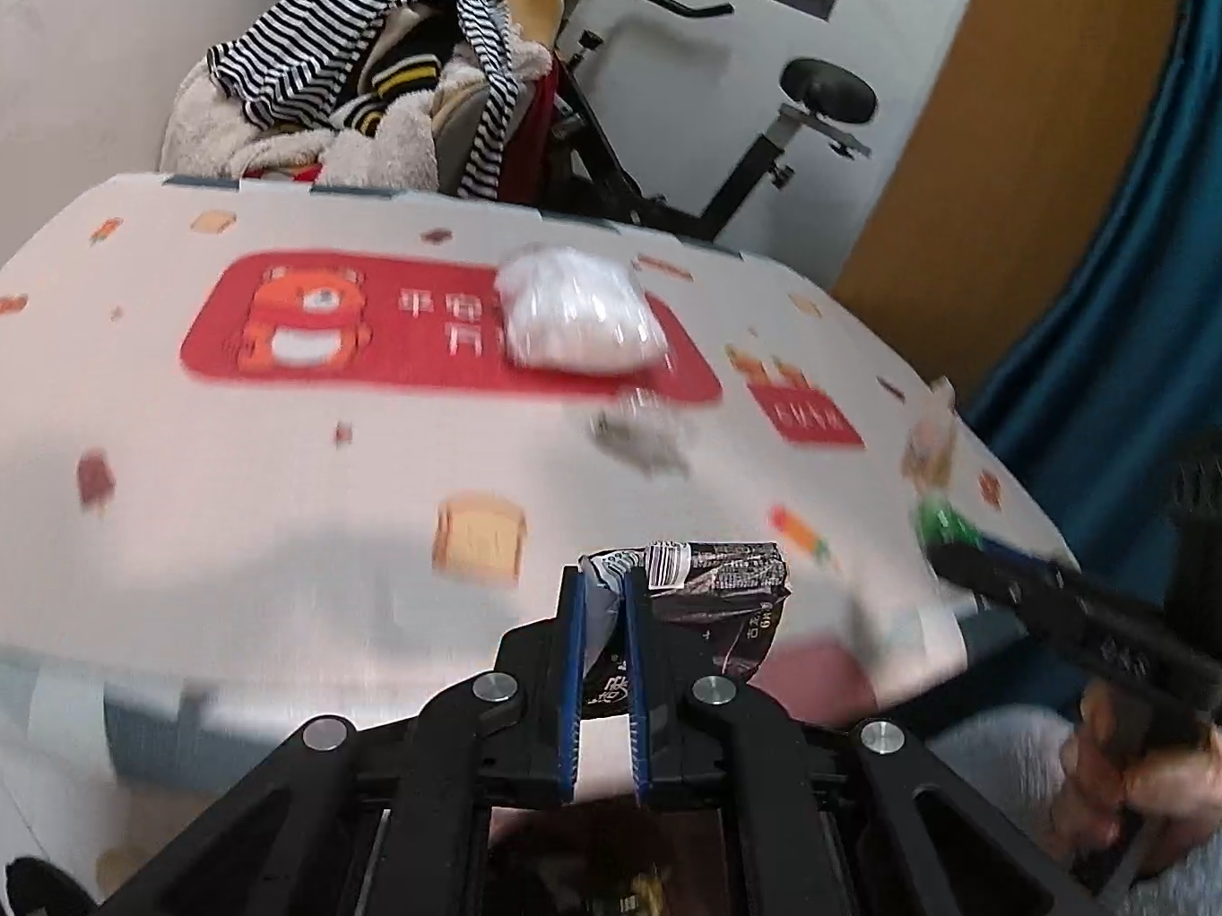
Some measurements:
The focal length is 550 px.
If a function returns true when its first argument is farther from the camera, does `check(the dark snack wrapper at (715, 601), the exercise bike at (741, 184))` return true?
no

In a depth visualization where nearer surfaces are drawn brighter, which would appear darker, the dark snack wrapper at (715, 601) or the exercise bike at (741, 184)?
the exercise bike

